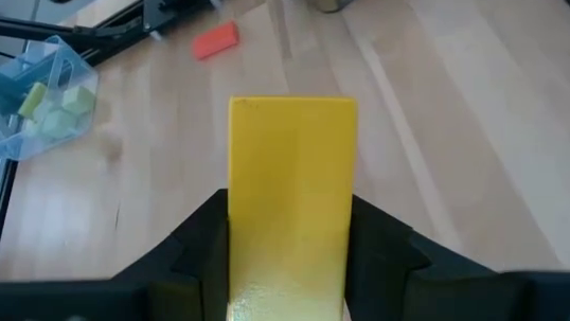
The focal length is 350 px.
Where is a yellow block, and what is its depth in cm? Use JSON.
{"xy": [290, 132], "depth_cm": 9.0}
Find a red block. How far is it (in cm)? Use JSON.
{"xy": [218, 38], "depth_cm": 44.7}
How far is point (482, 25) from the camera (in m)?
0.305
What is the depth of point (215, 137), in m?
0.395
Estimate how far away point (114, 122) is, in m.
0.493
